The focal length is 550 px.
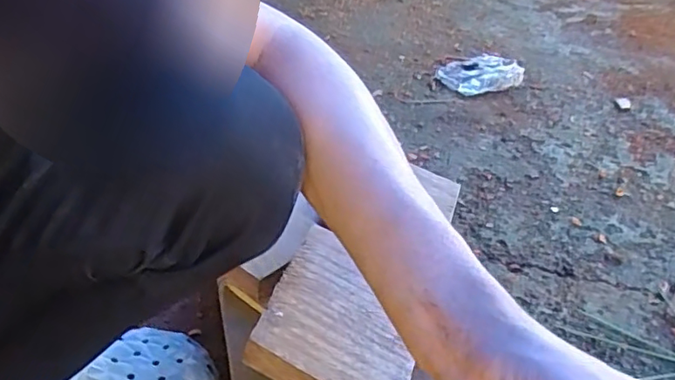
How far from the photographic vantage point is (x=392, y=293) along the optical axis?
30.4 cm

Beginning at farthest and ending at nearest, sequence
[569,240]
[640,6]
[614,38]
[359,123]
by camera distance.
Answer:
[640,6] → [614,38] → [569,240] → [359,123]

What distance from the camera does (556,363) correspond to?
0.793ft

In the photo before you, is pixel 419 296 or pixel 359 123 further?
pixel 359 123

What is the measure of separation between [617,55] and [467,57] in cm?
34.5

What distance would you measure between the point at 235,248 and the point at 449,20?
1.241 metres

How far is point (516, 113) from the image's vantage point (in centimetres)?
106.9

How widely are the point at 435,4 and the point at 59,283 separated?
53.34 inches

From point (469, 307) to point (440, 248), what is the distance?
3.5 centimetres

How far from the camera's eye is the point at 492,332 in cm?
26.4

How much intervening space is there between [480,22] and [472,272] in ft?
4.193

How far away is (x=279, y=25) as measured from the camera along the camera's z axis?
1.232 ft

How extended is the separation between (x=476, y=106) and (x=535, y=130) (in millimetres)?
124

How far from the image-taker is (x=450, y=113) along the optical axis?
1.073 metres

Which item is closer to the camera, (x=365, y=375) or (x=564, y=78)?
(x=365, y=375)

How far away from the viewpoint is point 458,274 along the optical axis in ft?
0.939

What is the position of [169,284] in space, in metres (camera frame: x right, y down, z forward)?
(-0.096, 0.054, 0.317)

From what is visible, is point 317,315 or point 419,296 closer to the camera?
point 419,296

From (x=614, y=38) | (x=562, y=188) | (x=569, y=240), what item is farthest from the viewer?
(x=614, y=38)

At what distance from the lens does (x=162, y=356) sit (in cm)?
60.4

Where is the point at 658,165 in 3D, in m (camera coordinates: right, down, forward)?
(0.533, -0.041, 0.921)

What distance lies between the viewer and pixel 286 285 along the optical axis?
463mm

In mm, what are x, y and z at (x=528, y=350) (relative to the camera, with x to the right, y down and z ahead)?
(86, 73, 251)
